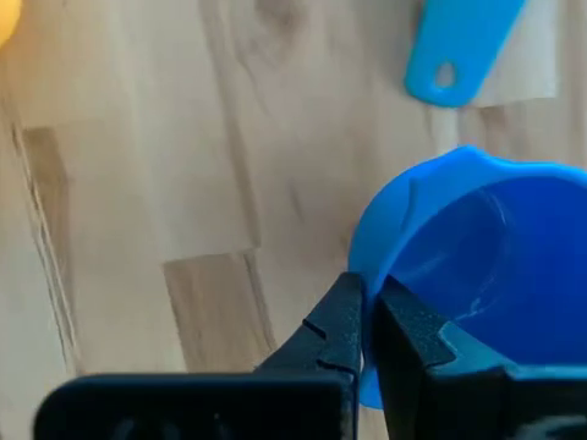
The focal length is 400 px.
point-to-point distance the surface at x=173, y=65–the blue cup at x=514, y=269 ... 15.1 cm
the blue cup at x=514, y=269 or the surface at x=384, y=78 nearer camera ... The blue cup at x=514, y=269
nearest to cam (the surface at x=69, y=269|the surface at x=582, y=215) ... The surface at x=582, y=215
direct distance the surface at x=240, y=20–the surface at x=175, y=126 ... 5.0 cm
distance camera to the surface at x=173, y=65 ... 16.4 cm
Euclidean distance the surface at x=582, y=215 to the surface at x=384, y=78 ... 8.9 cm
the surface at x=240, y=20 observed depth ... 16.0 cm
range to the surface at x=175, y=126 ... 16.7 cm
